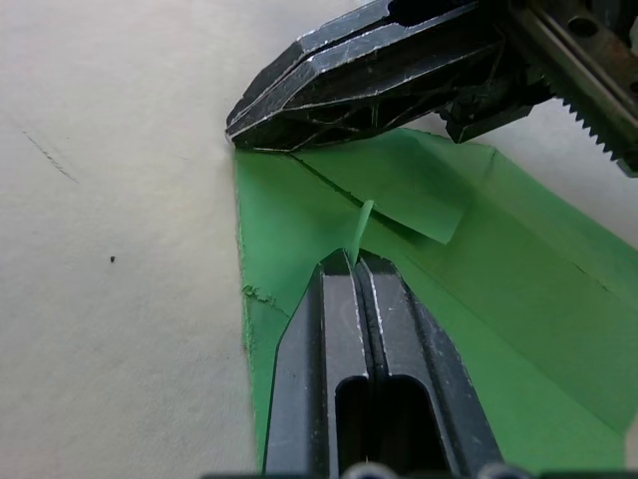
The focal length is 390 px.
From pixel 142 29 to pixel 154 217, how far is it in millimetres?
69

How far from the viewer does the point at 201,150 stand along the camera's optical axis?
11.1 cm

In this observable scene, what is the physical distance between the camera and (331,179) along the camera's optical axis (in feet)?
0.367

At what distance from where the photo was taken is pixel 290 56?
98 mm

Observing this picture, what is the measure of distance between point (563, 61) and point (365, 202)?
5.8cm

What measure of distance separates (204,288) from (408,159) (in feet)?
0.250

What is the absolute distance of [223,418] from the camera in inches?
3.21

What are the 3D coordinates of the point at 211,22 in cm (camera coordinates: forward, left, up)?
(13.4, 3.7, 7.5)

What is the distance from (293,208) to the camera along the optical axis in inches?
4.33

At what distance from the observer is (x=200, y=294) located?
0.299 feet

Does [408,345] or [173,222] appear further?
[173,222]

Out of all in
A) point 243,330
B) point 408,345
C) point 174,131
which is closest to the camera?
point 408,345

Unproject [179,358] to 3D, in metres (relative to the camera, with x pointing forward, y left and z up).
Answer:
(0.084, 0.030, -0.026)

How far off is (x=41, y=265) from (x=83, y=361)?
0.024 metres

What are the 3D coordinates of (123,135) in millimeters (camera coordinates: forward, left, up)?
(105, 53, 28)

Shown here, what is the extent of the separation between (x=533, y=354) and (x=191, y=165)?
10.9 centimetres

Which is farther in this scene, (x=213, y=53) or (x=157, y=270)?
(x=213, y=53)

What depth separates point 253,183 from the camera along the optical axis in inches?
4.36

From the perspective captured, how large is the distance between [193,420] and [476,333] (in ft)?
0.245

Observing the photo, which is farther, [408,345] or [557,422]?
[557,422]

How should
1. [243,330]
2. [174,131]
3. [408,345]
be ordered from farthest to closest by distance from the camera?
[174,131], [243,330], [408,345]

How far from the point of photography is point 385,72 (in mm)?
94

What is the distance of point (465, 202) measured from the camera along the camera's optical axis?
0.426 feet
